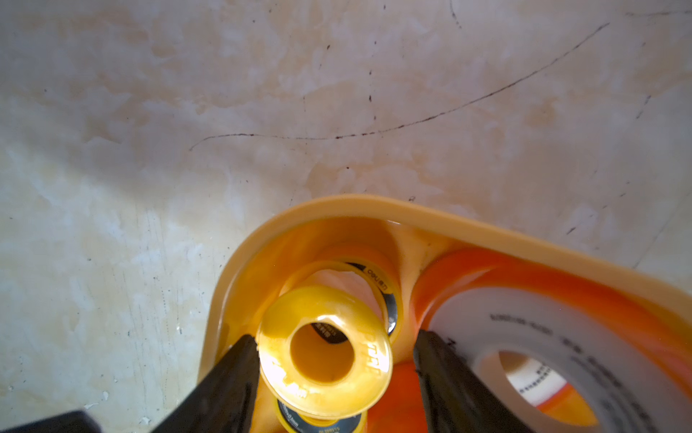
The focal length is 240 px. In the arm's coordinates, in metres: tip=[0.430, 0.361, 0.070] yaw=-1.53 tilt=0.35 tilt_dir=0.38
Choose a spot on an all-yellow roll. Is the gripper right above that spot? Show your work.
All-yellow roll: at (278, 375)
Spot straight below the gripper: (342, 331)
Gap right in the picture ≈ -0.022 m
Gap up in the picture ≈ -0.008 m
Picture right, in the arm's axes = (cos(yaw), sin(yaw)) = (cos(-1.53), sin(-1.53)) = (0.041, -0.999)
Picture up, in the arm's axes = (-sin(yaw), cos(yaw)) = (0.999, 0.041)
Move = gap right * picture right + gap up * picture up = -0.022 * (0.041, -0.999) + (-0.008) * (0.999, 0.041) = (-0.009, 0.022) m
Goal = tip + move = (0.430, 0.361) + (-0.009, 0.022) = (0.421, 0.383) m
Distance to move = sqrt((-0.009)^2 + 0.022^2) = 0.024 m
Lined up (within 0.02 m)? 0.024 >= 0.02, so no
